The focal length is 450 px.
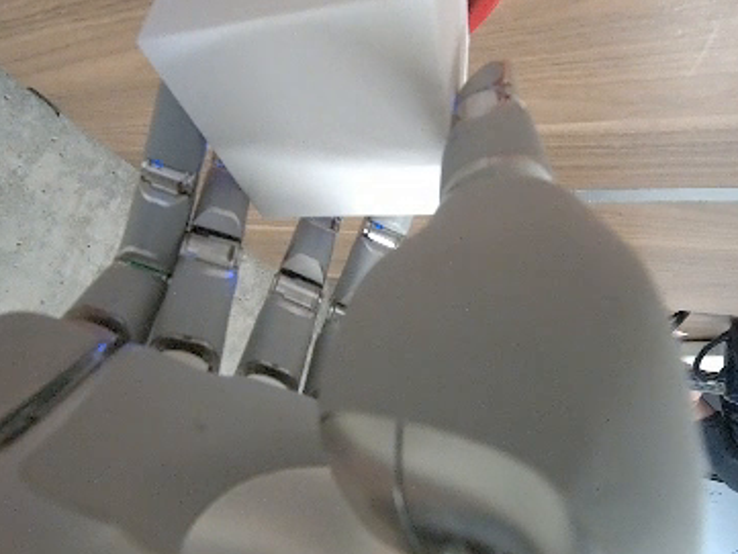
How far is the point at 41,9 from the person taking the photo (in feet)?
0.96

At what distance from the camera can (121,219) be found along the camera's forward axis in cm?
47.8

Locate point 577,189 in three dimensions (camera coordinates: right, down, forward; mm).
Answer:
(164, -65, 368)

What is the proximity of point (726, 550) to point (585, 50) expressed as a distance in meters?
1.98

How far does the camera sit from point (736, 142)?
289mm

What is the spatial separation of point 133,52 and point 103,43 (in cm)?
2.2

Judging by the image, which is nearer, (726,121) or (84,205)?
(726,121)

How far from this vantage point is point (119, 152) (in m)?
0.47

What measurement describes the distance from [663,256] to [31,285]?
58.9 cm

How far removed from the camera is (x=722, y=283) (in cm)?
46.5

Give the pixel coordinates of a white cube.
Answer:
(311, 43)

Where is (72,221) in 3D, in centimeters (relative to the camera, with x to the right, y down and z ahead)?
(-29.0, -5.0, 42.8)

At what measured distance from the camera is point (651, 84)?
0.26m

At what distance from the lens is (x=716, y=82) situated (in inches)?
9.97

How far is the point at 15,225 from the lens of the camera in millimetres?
382

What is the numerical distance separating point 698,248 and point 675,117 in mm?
184

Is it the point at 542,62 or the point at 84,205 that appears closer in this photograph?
the point at 542,62
